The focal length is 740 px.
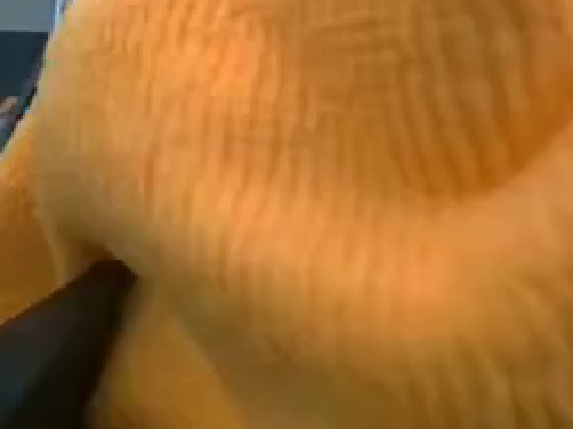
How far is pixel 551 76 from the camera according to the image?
0.213 feet

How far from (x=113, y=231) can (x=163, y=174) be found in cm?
1.0

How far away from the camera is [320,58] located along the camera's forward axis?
0.235 ft

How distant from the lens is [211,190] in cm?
7.3

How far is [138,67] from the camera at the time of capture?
7.6cm

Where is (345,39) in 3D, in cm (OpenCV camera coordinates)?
(0.5, -1.7, 7.0)

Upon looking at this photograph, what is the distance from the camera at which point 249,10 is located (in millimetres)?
75

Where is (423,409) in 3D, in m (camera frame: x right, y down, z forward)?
(0.011, 0.016, 0.065)

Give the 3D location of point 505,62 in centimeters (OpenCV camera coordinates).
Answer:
(1.9, -1.3, 6.5)

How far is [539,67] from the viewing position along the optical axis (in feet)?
0.213

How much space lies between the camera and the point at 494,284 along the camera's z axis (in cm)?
6.4

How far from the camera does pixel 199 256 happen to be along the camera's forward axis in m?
0.072

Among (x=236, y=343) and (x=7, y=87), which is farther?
(x=7, y=87)

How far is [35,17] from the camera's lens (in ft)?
7.471

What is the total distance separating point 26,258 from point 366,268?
0.057m

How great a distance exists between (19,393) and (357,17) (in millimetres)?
46

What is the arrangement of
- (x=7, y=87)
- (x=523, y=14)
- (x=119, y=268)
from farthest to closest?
(x=7, y=87) → (x=119, y=268) → (x=523, y=14)

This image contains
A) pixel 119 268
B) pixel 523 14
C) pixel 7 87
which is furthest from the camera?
pixel 7 87

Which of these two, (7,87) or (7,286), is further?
(7,87)

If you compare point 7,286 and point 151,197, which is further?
point 7,286
